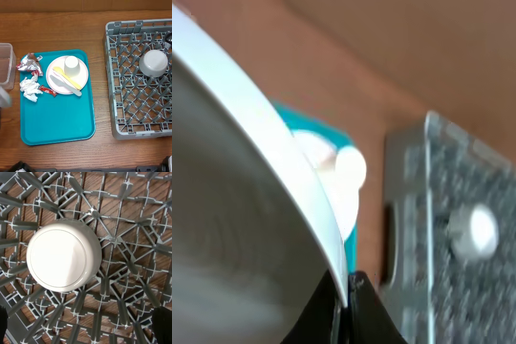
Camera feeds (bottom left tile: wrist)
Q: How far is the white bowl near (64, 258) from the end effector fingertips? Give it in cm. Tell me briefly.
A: 12.7 cm, roughly.
